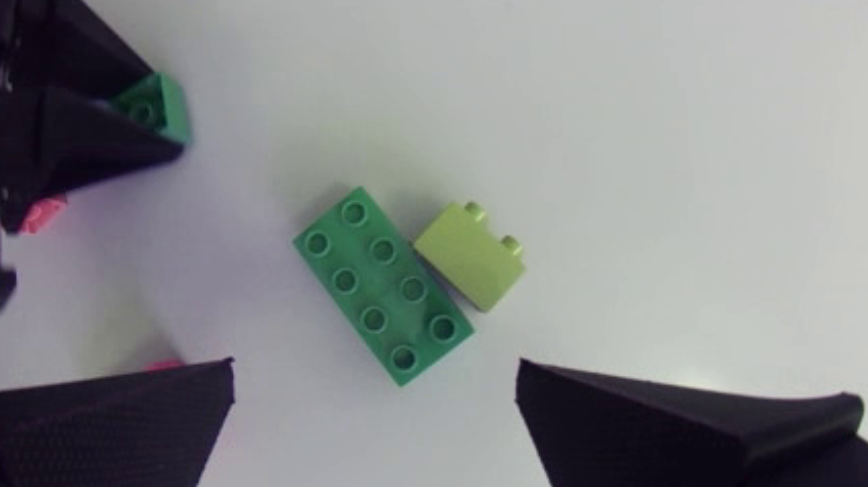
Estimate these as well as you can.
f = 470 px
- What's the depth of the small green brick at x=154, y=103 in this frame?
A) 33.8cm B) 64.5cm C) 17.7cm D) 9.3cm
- C)
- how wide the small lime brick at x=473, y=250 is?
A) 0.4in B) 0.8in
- B)
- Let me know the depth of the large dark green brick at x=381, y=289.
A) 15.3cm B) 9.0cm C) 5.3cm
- A)
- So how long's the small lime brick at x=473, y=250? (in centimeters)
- 3.0cm
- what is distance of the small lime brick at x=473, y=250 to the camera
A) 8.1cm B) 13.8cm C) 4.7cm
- B)
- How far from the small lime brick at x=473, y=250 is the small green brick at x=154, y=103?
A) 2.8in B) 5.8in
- B)
